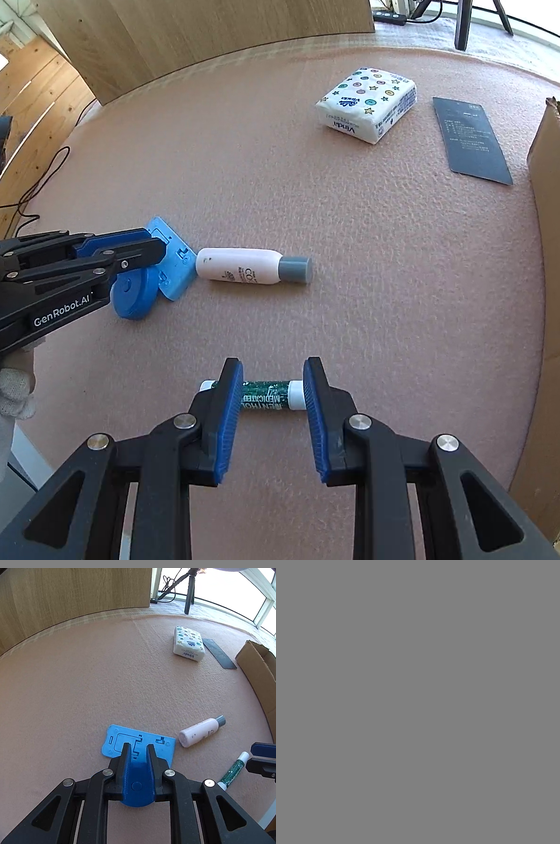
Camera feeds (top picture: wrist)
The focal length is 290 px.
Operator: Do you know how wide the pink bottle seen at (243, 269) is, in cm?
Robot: approx. 2.1 cm
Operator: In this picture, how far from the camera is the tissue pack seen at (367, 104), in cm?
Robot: approx. 17.1 cm
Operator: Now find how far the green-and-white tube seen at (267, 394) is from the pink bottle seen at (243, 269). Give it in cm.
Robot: approx. 7.2 cm
